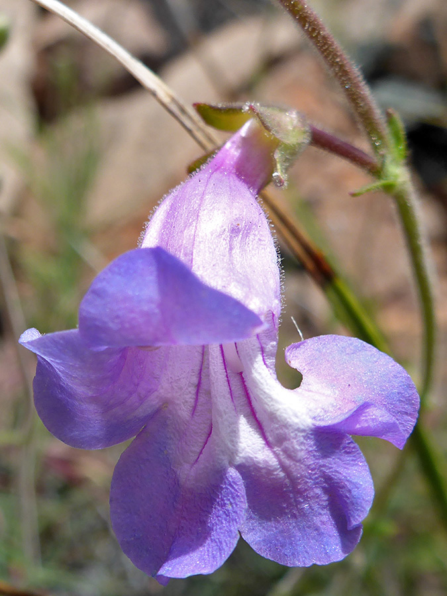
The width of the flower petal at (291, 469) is 0.7 cm.
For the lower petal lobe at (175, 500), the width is 0.8 cm.
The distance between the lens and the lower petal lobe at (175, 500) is 5.5 cm.
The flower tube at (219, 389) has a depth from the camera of 5.7 cm.
